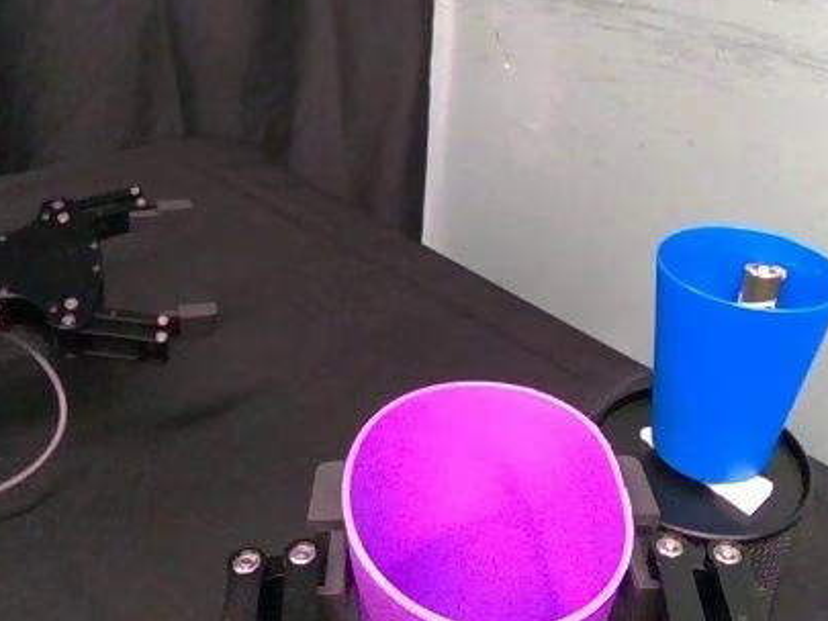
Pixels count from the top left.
From one end to the other, the blue cup seen at (745, 374) is roughly 9.6 centimetres.
The width of the blue cup seen at (745, 374) is 5.4 centimetres.
Measured from the camera, the closer of the purple cup seen at (481, 523) and the blue cup seen at (745, 374) is the purple cup.
